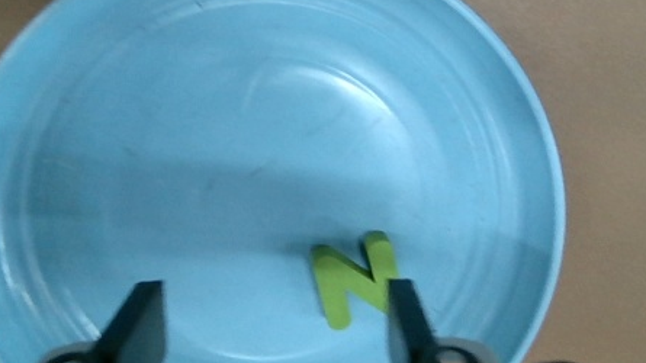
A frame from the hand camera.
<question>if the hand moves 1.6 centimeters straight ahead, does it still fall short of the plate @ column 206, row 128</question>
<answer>Yes</answer>
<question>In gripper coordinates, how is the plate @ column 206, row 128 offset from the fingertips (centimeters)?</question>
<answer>Shift 2.5 centimeters to the left, 4.6 centimeters up and 3.5 centimeters forward.</answer>
